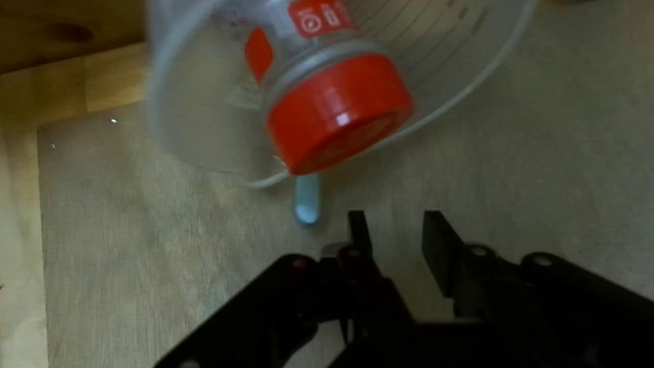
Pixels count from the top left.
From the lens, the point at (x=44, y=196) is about 0.25 metres away.
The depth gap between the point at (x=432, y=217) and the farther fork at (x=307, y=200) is 0.06 metres.
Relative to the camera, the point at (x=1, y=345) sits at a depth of 0.23 metres.
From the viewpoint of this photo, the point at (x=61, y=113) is 0.26 metres away.
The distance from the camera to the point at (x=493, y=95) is 0.24 metres.
